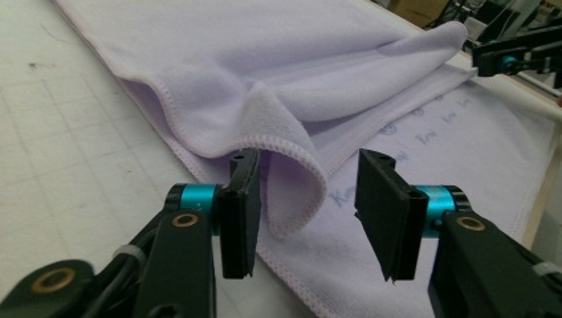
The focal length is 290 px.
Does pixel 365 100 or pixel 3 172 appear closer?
pixel 3 172

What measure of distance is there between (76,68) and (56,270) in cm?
17.3

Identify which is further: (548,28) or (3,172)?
(548,28)

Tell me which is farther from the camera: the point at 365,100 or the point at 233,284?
the point at 365,100

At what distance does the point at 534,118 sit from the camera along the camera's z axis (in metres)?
0.325

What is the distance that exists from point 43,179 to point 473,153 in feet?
0.942

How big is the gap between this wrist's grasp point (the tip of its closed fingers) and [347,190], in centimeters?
6.4

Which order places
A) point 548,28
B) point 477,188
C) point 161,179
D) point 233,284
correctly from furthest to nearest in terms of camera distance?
point 548,28
point 477,188
point 161,179
point 233,284

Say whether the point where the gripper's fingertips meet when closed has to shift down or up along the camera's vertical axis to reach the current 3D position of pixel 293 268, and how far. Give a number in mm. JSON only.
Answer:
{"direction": "down", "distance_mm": 41}

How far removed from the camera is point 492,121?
0.289 meters

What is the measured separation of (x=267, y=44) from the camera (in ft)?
0.784

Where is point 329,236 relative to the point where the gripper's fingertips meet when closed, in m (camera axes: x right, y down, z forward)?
(0.014, 0.031, 0.031)

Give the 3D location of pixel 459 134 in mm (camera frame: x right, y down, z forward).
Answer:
(156, -22, 251)

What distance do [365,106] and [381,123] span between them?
0.059 feet

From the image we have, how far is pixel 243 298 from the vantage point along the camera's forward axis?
0.371 ft

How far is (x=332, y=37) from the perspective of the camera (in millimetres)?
283

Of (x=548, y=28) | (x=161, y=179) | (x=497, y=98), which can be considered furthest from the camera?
(x=497, y=98)

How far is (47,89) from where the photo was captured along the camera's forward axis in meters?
0.163

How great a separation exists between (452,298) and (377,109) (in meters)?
0.189

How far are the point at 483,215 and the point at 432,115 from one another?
10.6 cm

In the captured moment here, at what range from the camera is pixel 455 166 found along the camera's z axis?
0.216m

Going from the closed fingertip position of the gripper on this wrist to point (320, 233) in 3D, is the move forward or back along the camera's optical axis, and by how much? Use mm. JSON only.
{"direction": "forward", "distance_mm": 30}

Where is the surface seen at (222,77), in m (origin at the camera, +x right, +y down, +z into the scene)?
(-0.038, -0.053, 0.186)

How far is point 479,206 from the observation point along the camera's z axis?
191mm

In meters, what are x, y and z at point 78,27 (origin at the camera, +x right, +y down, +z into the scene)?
(-0.144, -0.094, 0.203)

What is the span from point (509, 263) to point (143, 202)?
131mm

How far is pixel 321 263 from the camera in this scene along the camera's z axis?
0.133 metres
